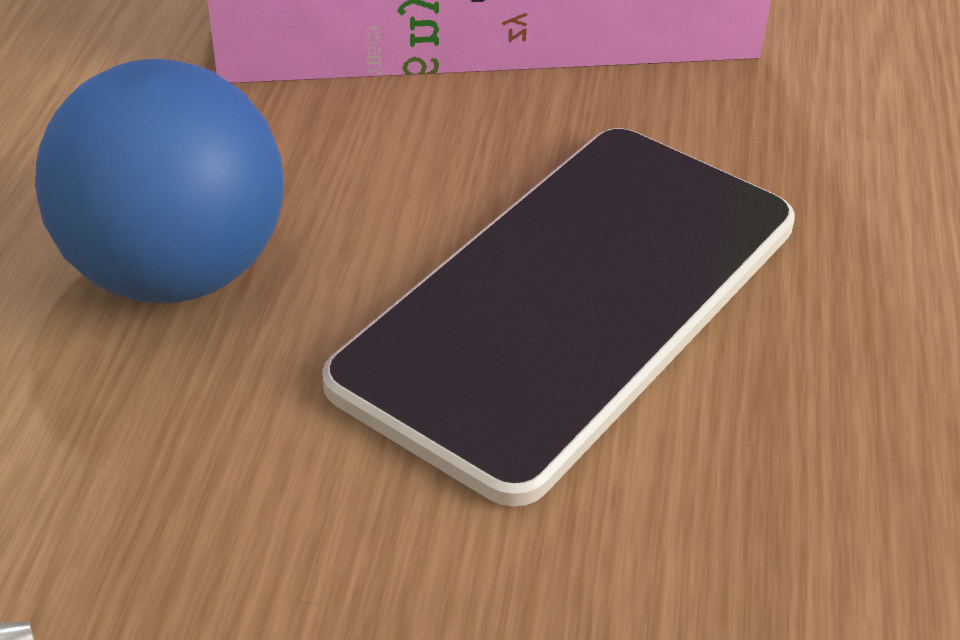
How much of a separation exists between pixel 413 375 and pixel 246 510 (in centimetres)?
5.7

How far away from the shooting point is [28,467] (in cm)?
36.5

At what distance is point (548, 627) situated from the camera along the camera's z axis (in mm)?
334

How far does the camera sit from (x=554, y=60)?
1.630ft

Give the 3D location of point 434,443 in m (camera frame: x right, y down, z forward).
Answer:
(-0.012, 0.031, 0.363)

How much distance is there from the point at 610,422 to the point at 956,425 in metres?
0.093

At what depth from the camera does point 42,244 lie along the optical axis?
16.81 inches

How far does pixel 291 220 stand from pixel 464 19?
9.8 centimetres

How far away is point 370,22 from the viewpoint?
478mm

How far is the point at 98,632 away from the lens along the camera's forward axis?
330mm

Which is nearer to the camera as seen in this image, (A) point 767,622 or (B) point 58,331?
(A) point 767,622

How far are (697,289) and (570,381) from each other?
0.173 feet

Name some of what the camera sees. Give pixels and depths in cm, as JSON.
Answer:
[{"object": "phone", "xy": [557, 314], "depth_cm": 39.8}]

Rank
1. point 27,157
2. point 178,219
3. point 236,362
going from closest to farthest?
1. point 178,219
2. point 236,362
3. point 27,157

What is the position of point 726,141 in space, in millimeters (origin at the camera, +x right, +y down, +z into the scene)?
(81, -59, 472)

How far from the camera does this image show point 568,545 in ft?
1.153

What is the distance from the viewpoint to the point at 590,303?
0.402 m
